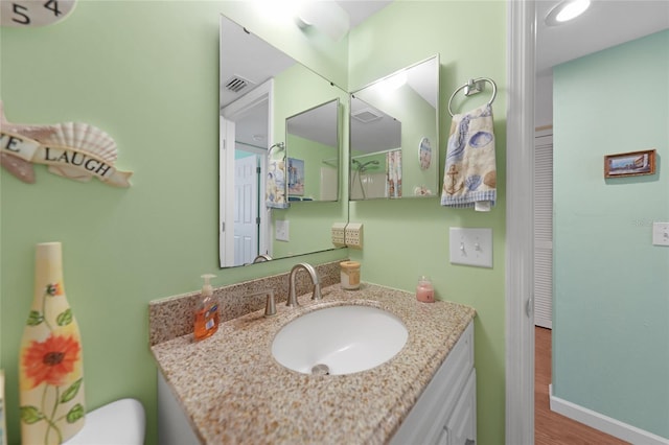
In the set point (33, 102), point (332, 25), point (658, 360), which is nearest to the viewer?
point (33, 102)

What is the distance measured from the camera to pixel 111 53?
558 millimetres

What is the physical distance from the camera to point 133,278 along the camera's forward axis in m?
0.59

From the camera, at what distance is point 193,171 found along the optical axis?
2.28 ft

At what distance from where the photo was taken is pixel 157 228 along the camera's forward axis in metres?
0.63

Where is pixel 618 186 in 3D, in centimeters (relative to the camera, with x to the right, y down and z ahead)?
(167, -21, 142)

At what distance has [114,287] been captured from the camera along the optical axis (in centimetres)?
56

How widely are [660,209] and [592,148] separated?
18.2 inches

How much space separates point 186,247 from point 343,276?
0.63m

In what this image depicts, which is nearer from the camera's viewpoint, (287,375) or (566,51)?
(287,375)

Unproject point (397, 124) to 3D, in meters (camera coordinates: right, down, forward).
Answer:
(0.28, -0.44, 1.08)

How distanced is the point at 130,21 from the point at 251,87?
1.07 feet

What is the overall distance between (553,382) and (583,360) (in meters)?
0.25

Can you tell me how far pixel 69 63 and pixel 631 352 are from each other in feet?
8.63

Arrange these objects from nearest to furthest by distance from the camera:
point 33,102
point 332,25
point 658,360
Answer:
point 33,102 < point 332,25 < point 658,360

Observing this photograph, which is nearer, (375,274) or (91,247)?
(91,247)

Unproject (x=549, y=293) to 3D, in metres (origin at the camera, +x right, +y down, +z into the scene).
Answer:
(2.39, 0.78, 2.67)

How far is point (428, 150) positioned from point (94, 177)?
1.03 meters

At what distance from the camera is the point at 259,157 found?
0.89 meters

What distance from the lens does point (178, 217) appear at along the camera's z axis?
67 centimetres

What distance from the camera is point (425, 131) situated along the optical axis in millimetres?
988

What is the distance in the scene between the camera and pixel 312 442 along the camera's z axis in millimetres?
346

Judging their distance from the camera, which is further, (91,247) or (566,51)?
(566,51)
